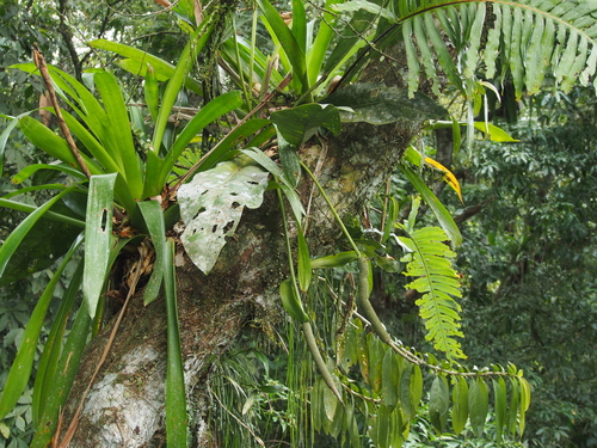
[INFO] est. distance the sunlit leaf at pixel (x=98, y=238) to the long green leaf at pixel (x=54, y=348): 0.3 m
